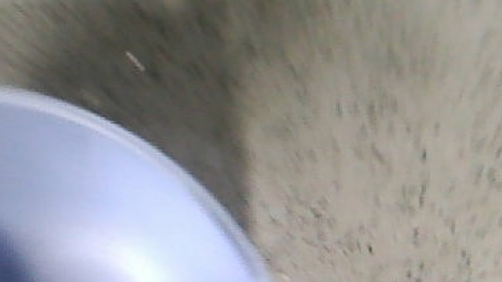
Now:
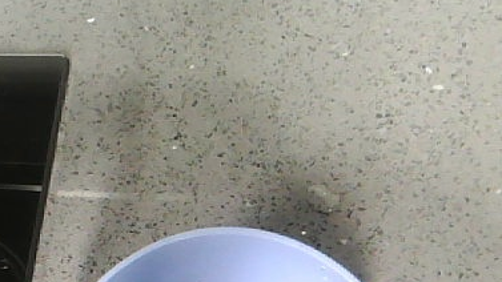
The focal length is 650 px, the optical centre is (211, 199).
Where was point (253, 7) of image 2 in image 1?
out of view
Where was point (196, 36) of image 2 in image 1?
out of view
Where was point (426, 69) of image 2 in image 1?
out of view
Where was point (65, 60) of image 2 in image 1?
out of view
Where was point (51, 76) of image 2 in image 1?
out of view
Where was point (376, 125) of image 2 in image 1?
out of view
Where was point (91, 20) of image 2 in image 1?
out of view
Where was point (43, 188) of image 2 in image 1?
out of view
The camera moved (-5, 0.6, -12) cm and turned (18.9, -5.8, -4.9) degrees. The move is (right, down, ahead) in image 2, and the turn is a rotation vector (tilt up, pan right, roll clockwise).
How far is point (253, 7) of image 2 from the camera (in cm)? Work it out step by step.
Match in image 1: out of view, so can't triangulate
Depth by eye ≈ 37.3 cm
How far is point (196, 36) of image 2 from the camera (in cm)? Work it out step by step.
Match in image 1: out of view, so can't triangulate
Depth by eye ≈ 37.5 cm
